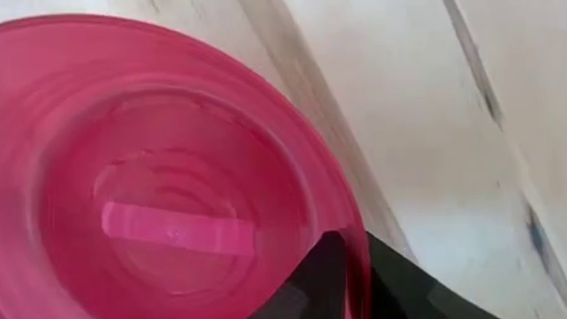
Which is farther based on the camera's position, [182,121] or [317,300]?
[182,121]

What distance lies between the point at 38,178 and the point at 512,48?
5.95 inches

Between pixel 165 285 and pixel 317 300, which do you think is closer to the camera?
pixel 317 300

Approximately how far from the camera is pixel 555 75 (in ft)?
0.38

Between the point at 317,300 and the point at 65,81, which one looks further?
the point at 65,81

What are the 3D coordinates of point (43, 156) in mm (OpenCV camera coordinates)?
(-75, -1, 131)

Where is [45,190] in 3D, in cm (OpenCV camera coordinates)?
(-7.6, 1.0, 13.4)

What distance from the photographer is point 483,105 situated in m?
0.12

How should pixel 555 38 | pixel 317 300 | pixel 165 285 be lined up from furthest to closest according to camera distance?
pixel 165 285
pixel 555 38
pixel 317 300

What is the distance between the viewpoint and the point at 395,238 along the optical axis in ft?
0.43

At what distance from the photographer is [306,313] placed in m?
0.06

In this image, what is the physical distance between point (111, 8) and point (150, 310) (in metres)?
0.09

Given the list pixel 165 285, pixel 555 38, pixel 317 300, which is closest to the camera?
pixel 317 300

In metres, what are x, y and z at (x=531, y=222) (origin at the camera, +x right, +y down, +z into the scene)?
(0.081, 0.020, 0.126)

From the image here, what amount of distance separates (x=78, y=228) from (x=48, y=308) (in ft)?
0.10

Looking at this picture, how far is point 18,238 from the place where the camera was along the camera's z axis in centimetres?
13.8

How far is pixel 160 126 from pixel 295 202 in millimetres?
47

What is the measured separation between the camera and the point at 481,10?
11.3cm

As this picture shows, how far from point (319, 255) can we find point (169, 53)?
74 millimetres

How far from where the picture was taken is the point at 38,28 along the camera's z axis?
124 mm

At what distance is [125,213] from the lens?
131mm

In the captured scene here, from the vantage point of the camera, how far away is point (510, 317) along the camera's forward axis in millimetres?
134
